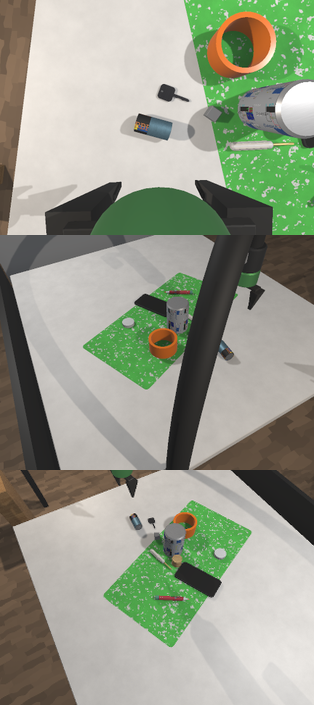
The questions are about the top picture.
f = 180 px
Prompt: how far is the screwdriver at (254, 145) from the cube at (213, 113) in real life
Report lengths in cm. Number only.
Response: 9.6

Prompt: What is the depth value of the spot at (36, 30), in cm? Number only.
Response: 31.7

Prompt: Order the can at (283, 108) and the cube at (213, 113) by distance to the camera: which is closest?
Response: can

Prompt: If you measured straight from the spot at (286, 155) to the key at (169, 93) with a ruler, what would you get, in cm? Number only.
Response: 24.8

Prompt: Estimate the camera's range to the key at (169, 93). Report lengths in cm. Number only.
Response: 32.0

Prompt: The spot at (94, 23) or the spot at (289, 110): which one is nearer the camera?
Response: spot at (289, 110)

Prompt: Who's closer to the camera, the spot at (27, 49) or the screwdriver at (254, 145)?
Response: screwdriver at (254, 145)

